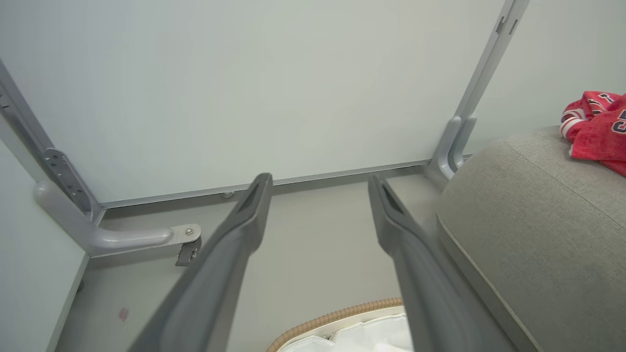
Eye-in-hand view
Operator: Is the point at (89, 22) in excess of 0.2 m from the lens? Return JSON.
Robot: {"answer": true}
